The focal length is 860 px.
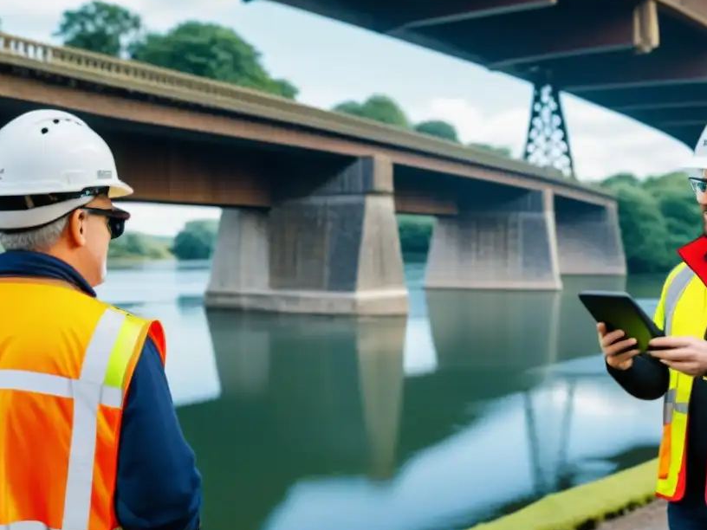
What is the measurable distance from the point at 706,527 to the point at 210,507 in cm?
789

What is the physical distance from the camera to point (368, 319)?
1324 inches

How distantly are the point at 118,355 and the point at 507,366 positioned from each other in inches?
808

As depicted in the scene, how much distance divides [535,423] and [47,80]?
16491 millimetres

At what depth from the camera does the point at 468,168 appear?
44354 mm

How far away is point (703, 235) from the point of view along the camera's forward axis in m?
3.15

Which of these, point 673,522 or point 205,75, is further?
point 205,75

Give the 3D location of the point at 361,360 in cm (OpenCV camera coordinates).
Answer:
(22, 251, 2250)

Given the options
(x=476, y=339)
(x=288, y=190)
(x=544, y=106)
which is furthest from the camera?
(x=544, y=106)

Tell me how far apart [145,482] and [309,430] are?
41.1 feet

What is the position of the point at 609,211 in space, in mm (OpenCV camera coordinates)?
(20657, -4299, 68455)

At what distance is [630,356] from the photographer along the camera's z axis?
3033mm

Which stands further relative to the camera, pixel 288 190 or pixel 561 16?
pixel 561 16

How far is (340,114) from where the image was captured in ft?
113

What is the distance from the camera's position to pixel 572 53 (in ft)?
147

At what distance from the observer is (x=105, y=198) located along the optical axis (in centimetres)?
246

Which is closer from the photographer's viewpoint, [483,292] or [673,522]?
[673,522]

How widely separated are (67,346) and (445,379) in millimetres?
18012

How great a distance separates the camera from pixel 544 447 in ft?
41.1

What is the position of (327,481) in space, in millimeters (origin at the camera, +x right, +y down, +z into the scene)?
(-333, 2838, 11247)

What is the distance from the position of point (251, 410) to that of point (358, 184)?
67.5 feet

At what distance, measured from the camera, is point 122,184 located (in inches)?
103

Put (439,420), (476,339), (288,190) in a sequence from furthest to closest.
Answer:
(288,190) > (476,339) > (439,420)
